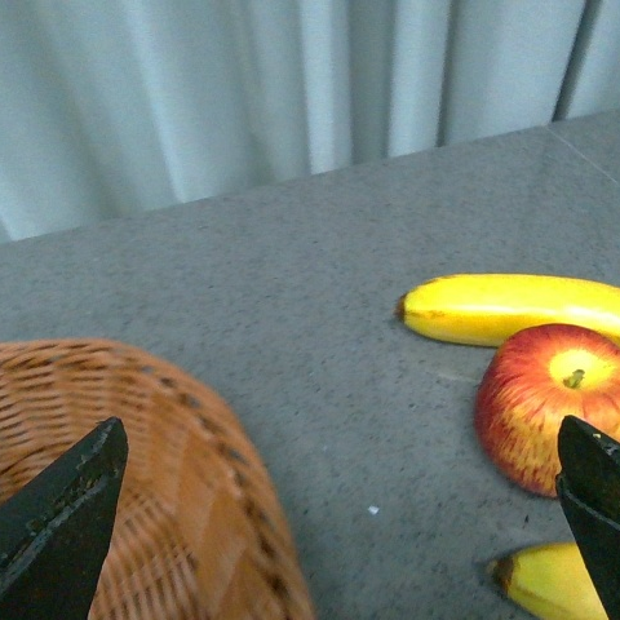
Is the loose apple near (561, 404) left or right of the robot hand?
right
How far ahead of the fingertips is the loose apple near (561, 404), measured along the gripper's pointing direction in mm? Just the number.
83
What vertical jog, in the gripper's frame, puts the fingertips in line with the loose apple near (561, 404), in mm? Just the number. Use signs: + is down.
64
